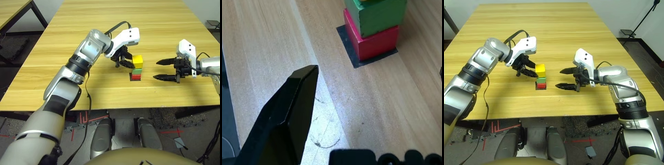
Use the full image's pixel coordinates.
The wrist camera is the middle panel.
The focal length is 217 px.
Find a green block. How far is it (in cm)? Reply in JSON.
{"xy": [375, 8], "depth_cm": 16.1}
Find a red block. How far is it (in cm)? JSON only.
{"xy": [372, 40], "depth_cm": 19.2}
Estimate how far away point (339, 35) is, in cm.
23.4
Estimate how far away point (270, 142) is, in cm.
7.4
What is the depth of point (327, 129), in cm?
19.2
